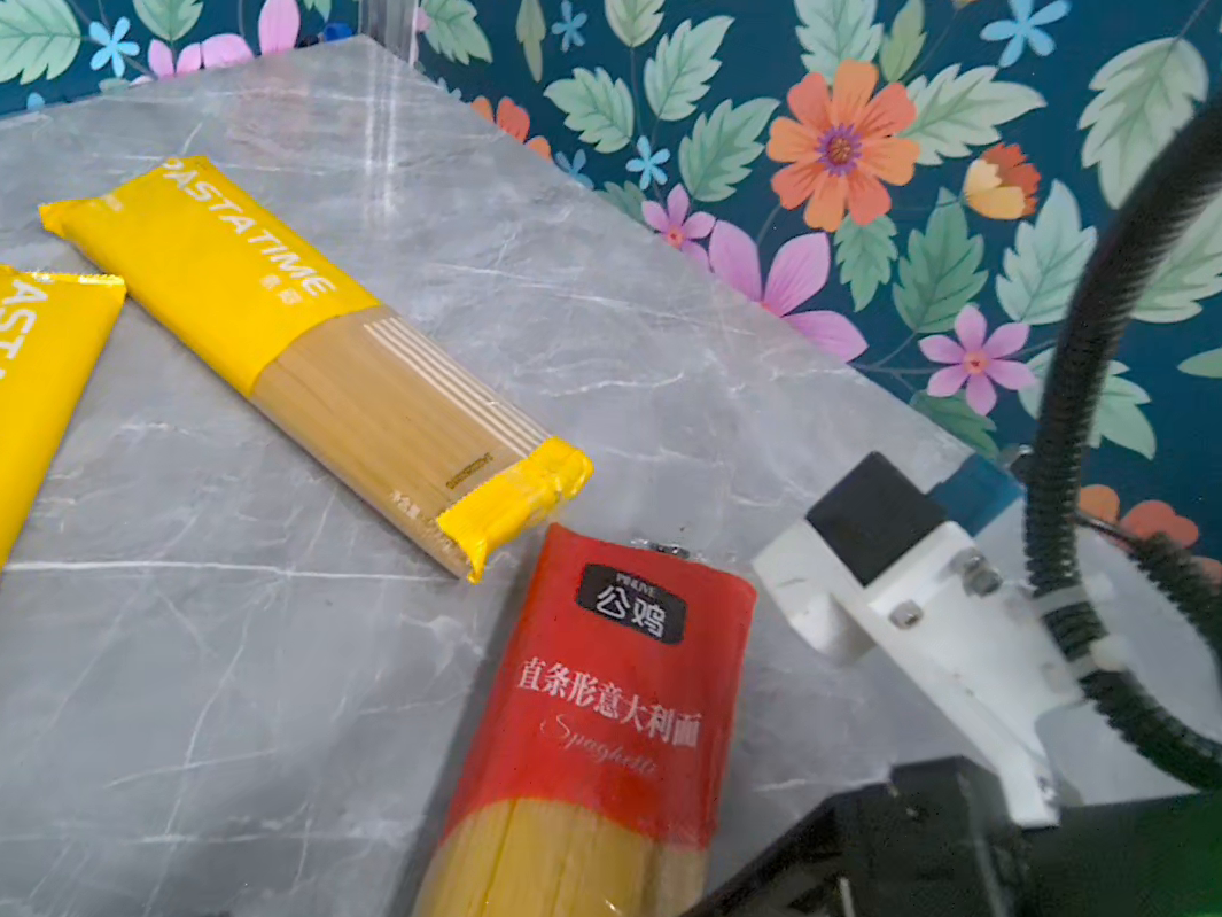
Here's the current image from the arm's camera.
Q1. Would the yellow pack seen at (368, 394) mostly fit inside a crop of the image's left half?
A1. yes

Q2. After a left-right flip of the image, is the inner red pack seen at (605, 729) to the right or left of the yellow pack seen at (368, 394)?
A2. left

